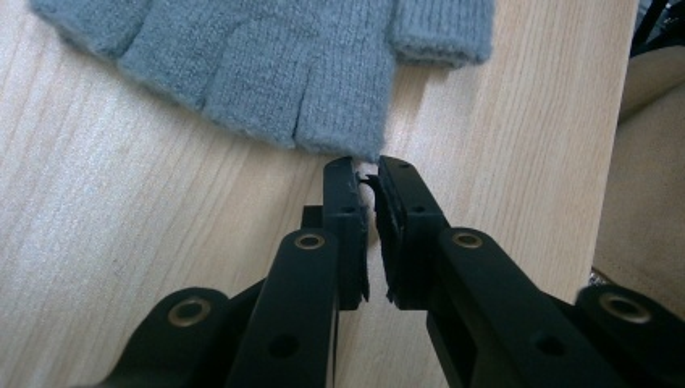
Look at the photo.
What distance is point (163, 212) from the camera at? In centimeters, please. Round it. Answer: 10 centimeters
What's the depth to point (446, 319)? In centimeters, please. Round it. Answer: 7 centimeters
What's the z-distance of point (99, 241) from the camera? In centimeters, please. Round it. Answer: 10 centimeters
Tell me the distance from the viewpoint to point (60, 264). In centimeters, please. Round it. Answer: 9 centimeters
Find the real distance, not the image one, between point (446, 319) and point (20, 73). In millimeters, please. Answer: 126 millimeters
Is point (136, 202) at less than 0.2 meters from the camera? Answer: Yes
